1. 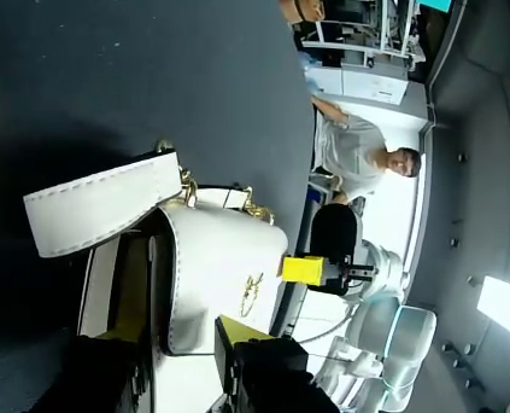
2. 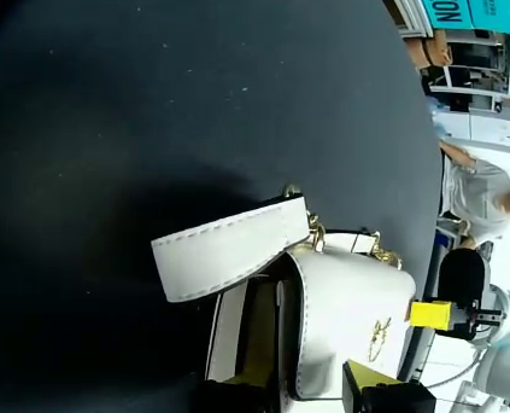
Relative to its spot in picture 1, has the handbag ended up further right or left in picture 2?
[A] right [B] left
A
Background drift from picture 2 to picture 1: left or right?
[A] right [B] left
B
